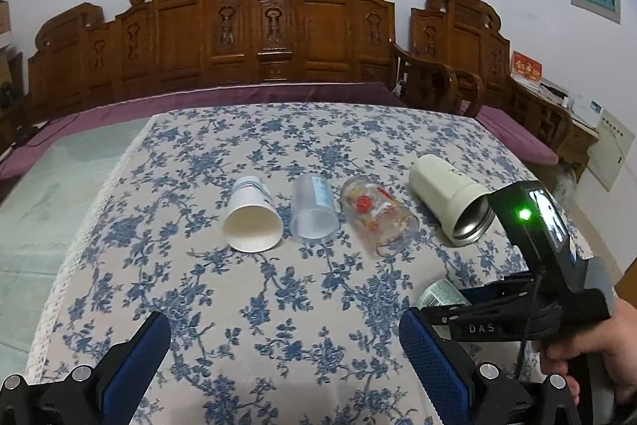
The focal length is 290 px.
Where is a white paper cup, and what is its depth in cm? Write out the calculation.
Position in the image: (253, 225)
Edges: (223, 226), (273, 205)
Apparent size = √((273 - 223)² + (226 - 205)²) = 54 px
True size ≈ 6.2 cm
Depth = focal length · true size / apparent size = 290 · 6.2 / 54 = 33.3 cm
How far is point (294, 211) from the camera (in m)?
0.340
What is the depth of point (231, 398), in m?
0.225
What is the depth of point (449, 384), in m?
0.069
